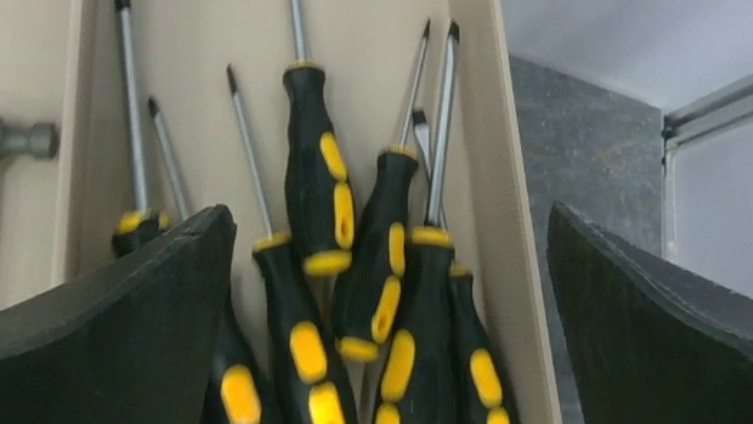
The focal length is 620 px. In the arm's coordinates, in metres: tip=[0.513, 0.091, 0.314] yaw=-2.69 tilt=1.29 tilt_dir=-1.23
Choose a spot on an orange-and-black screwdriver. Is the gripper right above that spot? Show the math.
Orange-and-black screwdriver: at (307, 363)
Where the gripper would land: (310, 276)
Gap right in the image ~ 0.000 m
Gap up in the image ~ -0.029 m
Image right, in the arm's axes = (cos(yaw), sin(yaw)) = (cos(-2.69), sin(-2.69)) = (-0.900, -0.436)
Image up, in the arm's axes = (-sin(yaw), cos(yaw)) = (0.436, -0.900)
Move = gap right * image right + gap up * image up = 0.000 * (-0.900, -0.436) + (-0.029) * (0.436, -0.900) = (-0.013, 0.026) m
Target = tip + move = (0.513, 0.091) + (-0.013, 0.026) = (0.500, 0.117) m
Distance to move = sqrt((-0.013)**2 + 0.026**2) = 0.029 m
Lined up (within 0.02 m)? 0.029 >= 0.02, so no
